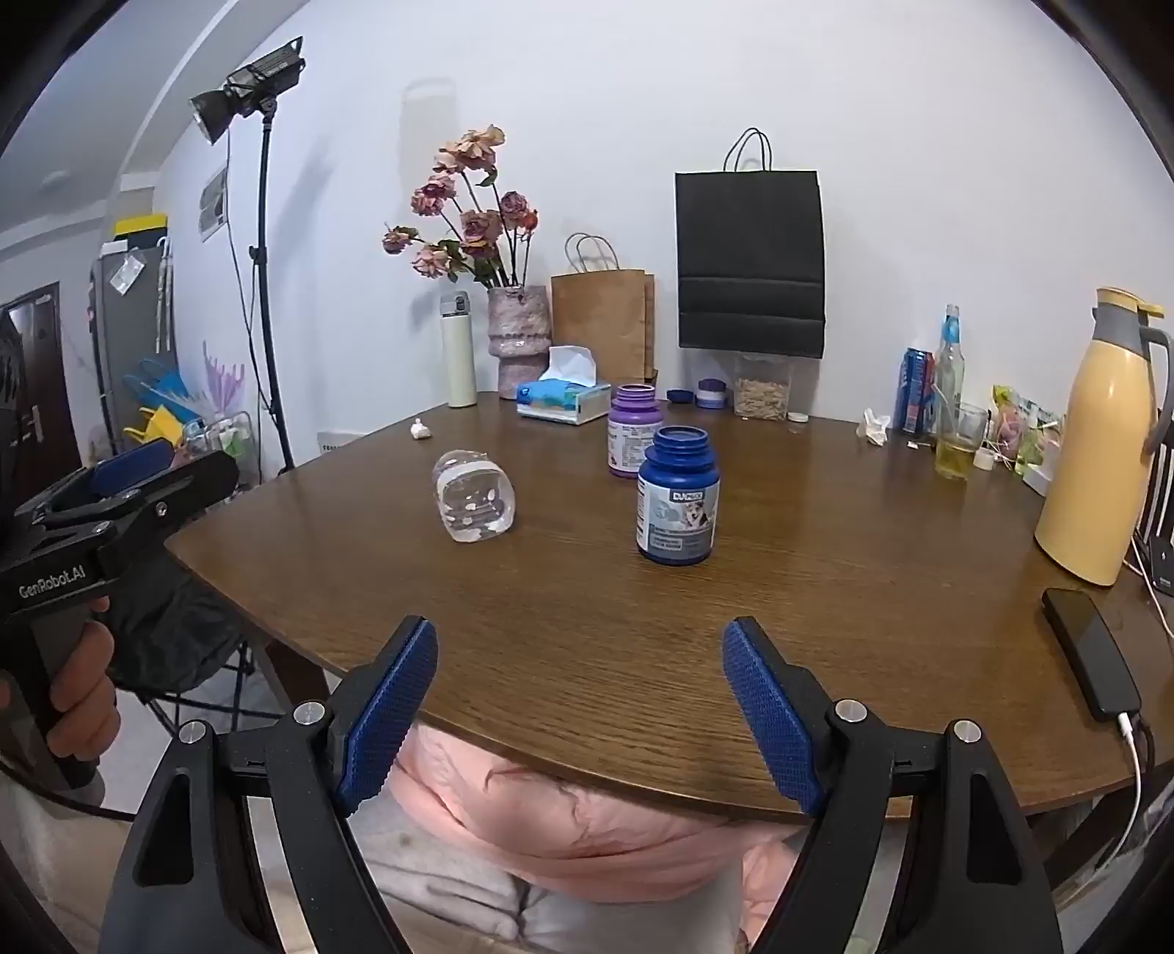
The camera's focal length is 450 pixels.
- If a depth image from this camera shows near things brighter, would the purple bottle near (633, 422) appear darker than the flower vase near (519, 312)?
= no
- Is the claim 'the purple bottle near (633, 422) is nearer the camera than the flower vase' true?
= yes
